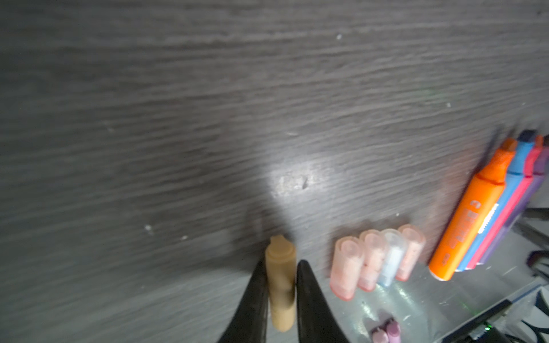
Which has more distance from the camera: pixel [115, 265] or pixel [216, 316]? Answer: pixel [216, 316]
Distance of pixel [340, 293] from the lens? Answer: ~11.2 cm
Would you say the tan cap @ [280, 282] sits under 3 cm away from the camera? (yes/no) Answer: no
Say the depth of pixel [404, 191]. Answer: ~11.0 cm
Camera-to-pixel [432, 187] range? Answer: ~11.9 cm
Quick one: depth of pixel [174, 206]? Answer: ~6.7 cm
Compute the depth of pixel [61, 276] in camera coordinates. Answer: ~6.5 cm
Please determine how far apart the tan cap @ [280, 282] and pixel [340, 293] are. Answer: ~5.1 cm
